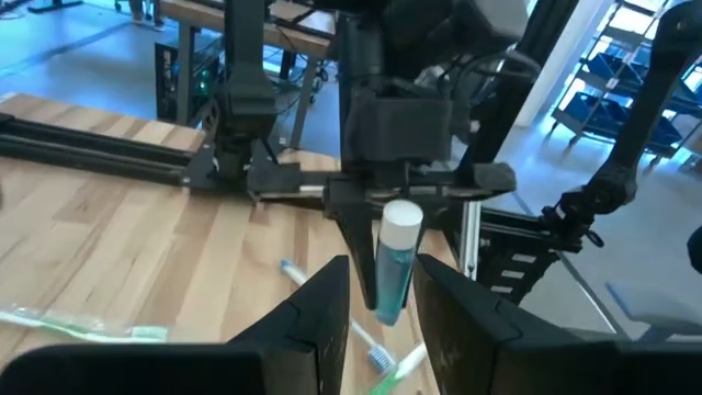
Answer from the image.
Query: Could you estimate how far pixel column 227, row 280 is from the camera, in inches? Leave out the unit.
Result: 16.1
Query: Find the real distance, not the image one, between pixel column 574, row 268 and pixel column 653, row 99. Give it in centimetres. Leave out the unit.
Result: 195.4
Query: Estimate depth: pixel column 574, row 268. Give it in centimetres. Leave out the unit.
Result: 215.6
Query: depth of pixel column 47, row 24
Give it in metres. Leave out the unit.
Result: 3.054
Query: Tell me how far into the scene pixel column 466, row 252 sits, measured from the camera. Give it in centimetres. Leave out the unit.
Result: 53.6
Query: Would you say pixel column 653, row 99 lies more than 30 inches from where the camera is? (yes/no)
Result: no
